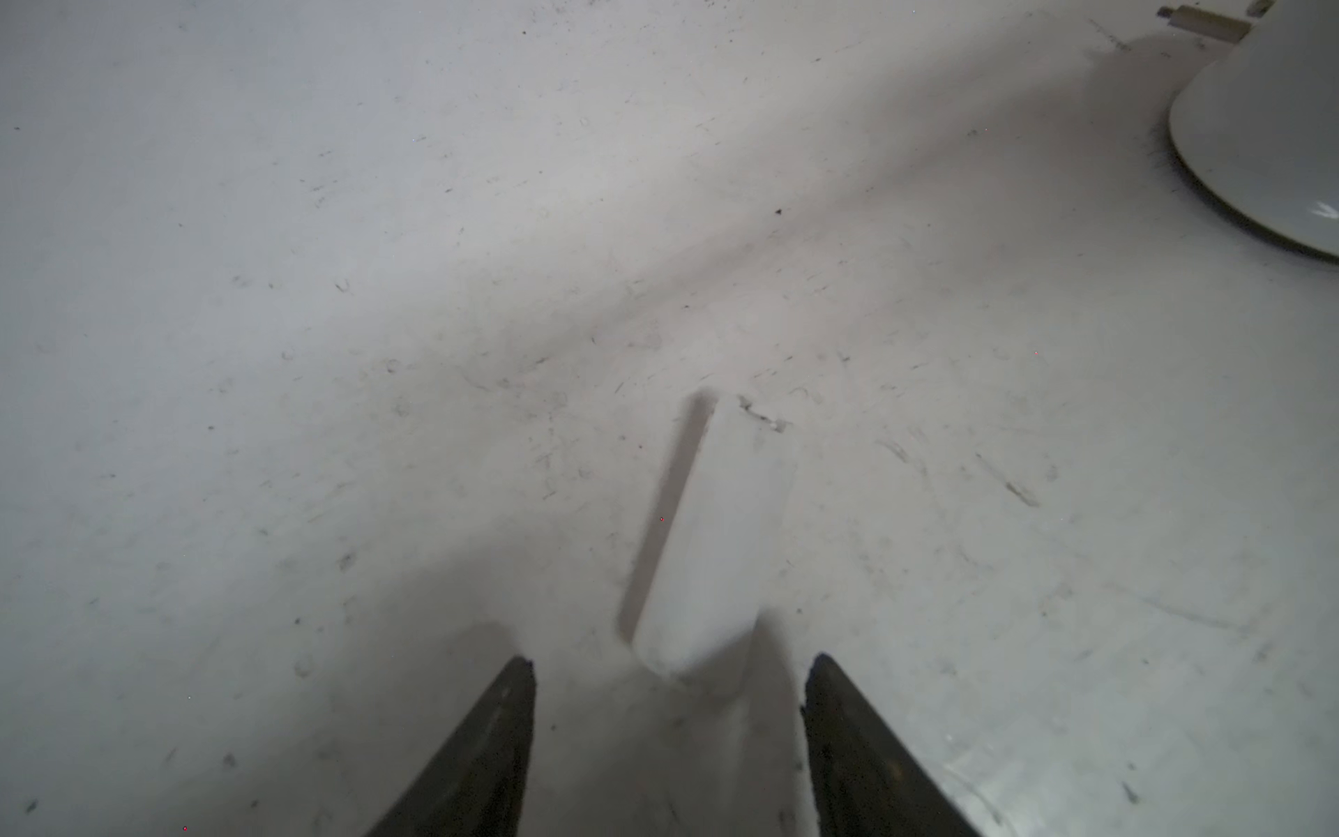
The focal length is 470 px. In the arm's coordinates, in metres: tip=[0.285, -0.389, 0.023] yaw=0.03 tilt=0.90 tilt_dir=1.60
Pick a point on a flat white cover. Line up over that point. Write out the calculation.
Flat white cover: at (713, 535)
Going straight down, the gripper lands at: (662, 676)
Error right in the image ~ 0.013 m
Error up in the image ~ 0.029 m
Image right, in the arm's axes = (cos(yaw), sin(yaw)) = (cos(0.03), sin(0.03)) = (1.000, 0.030)
Image up, in the arm's axes = (-sin(yaw), cos(yaw)) = (-0.030, 1.000)
Move = error right * image right + error up * image up = 0.013 * (1.000, 0.030) + 0.029 * (-0.030, 1.000) = (0.012, 0.029) m
New position = tip + move = (0.285, -0.389) + (0.012, 0.029) = (0.297, -0.360) m
Distance to move = sqrt(0.012**2 + 0.029**2) = 0.031 m
Lined up to begin with (within 0.02 m)? 0.031 >= 0.02, so no
